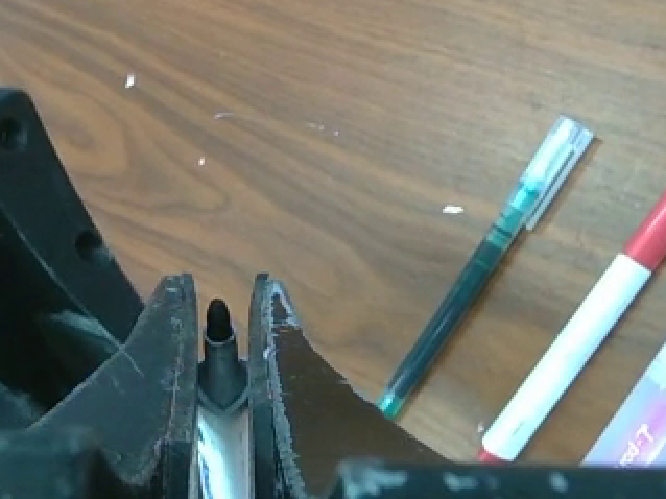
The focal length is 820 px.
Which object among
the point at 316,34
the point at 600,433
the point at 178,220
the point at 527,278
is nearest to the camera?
the point at 600,433

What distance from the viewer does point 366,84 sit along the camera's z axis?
38.8 centimetres

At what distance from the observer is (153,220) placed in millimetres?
453

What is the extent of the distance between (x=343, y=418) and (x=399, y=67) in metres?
0.310

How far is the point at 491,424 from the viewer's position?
0.328 m

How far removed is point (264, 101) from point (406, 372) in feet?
0.531

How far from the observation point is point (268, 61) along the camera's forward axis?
0.426m

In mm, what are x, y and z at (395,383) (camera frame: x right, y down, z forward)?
(25, 55, 347)

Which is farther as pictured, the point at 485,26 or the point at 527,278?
the point at 485,26

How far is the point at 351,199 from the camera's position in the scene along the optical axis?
1.251 feet

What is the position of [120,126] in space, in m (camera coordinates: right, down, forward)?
(-0.129, -0.074, 0.483)

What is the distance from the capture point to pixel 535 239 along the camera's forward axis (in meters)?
0.331

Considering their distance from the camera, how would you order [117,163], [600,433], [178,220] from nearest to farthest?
[600,433] → [178,220] → [117,163]

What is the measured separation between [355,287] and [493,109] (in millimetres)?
97

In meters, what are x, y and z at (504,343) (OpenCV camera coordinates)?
(0.065, 0.036, 0.331)

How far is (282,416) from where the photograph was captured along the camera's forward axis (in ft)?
0.286

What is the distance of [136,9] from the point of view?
496 millimetres

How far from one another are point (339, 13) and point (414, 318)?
157mm

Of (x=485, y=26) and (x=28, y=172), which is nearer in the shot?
(x=28, y=172)

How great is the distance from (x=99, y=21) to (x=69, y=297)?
38.9 centimetres

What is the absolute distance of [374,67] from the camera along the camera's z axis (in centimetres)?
38.7

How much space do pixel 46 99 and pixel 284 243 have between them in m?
0.237
